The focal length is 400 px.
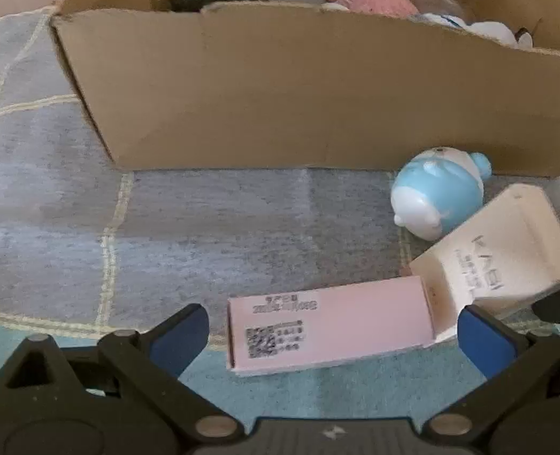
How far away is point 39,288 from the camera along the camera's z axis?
180 mm

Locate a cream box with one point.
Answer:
(496,259)

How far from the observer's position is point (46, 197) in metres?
0.202

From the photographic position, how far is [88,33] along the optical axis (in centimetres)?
12.6

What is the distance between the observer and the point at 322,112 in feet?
0.547

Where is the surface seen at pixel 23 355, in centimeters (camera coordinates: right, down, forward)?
(-6.3, 3.0, 7.8)

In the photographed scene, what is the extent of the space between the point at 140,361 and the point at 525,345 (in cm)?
9.4

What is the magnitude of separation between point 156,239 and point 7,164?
12.7 centimetres

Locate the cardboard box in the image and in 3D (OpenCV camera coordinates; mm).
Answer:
(338, 91), at (23, -55, 153)

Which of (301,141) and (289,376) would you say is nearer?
(289,376)

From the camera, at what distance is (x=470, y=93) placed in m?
0.149

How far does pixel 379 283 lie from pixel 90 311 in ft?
0.446

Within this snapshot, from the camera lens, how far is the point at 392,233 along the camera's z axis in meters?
0.198

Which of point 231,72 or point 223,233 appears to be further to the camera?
point 223,233

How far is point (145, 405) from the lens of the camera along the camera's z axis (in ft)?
0.236

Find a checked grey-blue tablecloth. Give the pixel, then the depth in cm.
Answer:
(44, 203), 20.1 cm

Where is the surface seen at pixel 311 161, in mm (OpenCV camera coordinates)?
(16, -34, 204)

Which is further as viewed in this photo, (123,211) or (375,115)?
(123,211)

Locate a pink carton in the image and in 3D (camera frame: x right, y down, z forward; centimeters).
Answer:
[333,334], at (1.9, 3.8, 13.9)

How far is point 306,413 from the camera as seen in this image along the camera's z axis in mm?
159

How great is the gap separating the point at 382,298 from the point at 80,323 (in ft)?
0.462
